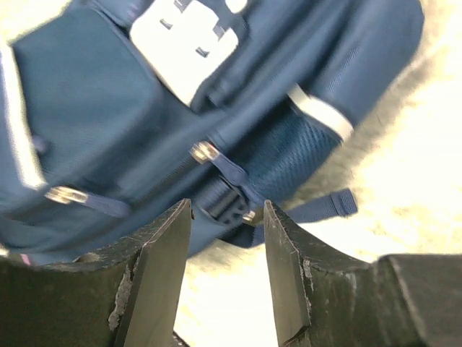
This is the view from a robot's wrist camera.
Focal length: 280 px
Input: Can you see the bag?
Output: yes
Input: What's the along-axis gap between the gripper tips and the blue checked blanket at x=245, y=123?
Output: no blue checked blanket in view
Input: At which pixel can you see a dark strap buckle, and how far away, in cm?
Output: x=229, y=203, 20.6 centimetres
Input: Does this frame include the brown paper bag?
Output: no
